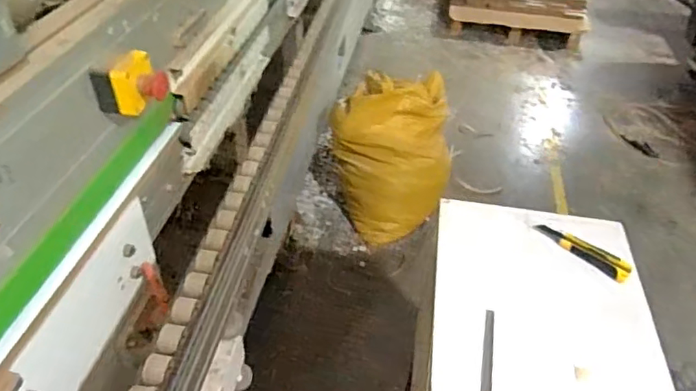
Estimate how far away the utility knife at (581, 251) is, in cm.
96.7
